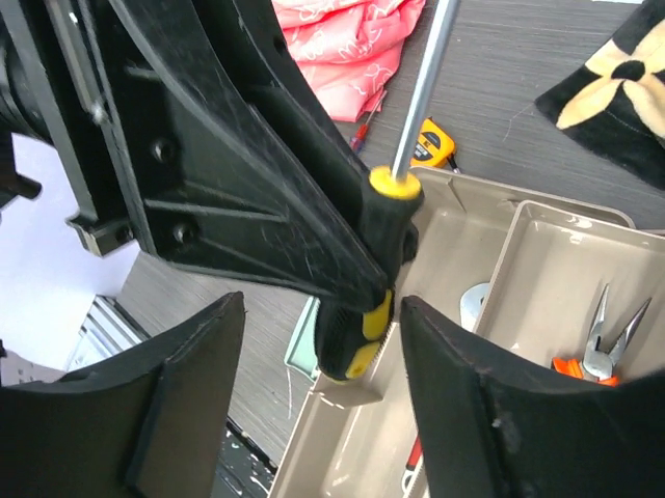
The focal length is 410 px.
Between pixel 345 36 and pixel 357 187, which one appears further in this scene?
pixel 345 36

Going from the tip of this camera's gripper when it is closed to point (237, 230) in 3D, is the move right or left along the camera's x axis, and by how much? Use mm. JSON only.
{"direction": "left", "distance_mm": 27}

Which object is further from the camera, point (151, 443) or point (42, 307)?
point (42, 307)

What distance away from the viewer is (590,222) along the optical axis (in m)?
0.294

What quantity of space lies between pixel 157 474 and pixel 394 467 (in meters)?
0.463

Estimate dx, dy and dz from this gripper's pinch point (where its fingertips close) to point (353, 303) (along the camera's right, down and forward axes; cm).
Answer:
(1.0, -0.3, -2.9)

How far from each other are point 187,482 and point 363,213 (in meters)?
0.080

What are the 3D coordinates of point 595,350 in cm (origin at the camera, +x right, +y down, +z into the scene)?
(19.2, 6.9, 28.8)

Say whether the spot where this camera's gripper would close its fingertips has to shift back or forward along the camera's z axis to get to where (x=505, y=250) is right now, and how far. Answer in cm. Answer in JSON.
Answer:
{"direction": "forward", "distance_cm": 16.1}

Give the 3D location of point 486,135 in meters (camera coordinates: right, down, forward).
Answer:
(0.199, -0.147, 0.505)

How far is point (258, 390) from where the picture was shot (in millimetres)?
598

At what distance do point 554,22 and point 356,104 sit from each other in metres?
0.257

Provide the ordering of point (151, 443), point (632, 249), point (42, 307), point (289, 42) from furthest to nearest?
point (42, 307), point (289, 42), point (632, 249), point (151, 443)

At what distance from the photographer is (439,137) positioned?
0.513m

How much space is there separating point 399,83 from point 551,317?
0.401 m

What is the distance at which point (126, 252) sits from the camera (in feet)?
2.787

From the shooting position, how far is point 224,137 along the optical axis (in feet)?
0.350

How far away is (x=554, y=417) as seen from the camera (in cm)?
4.9

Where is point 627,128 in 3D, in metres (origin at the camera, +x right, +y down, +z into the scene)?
(0.312, -0.131, 0.419)

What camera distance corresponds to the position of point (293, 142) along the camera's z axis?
0.402 feet

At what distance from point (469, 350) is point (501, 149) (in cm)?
46.3

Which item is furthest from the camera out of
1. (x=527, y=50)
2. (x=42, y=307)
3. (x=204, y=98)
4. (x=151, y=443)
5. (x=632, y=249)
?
(x=42, y=307)

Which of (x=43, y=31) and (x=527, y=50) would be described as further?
(x=527, y=50)

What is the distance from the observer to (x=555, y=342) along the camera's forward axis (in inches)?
12.40

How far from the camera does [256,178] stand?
11.6 centimetres

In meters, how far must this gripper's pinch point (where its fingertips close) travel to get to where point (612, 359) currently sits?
0.247

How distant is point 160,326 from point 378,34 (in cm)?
59.2
